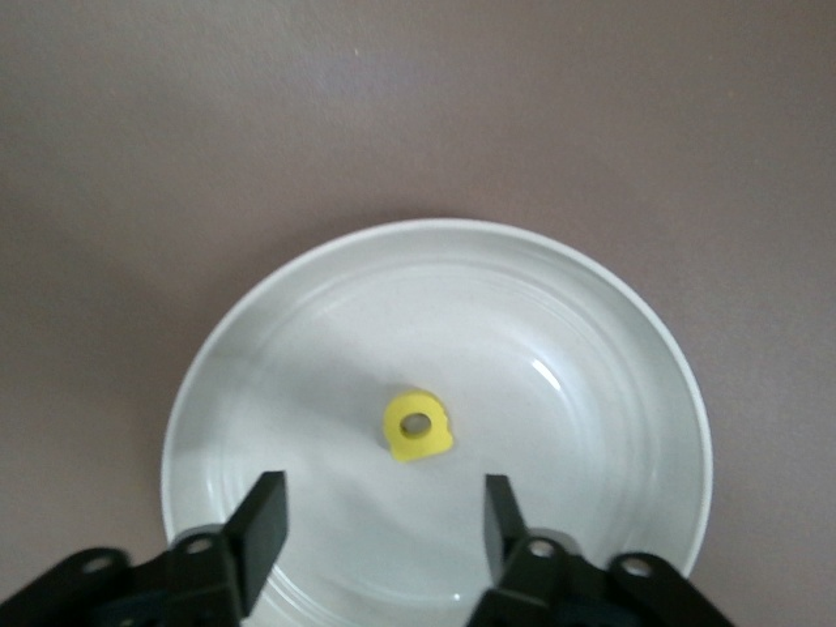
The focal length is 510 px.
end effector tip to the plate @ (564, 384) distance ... 0.082 m
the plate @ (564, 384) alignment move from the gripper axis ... right 0.067 m, then up 0.028 m
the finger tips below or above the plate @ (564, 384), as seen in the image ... below
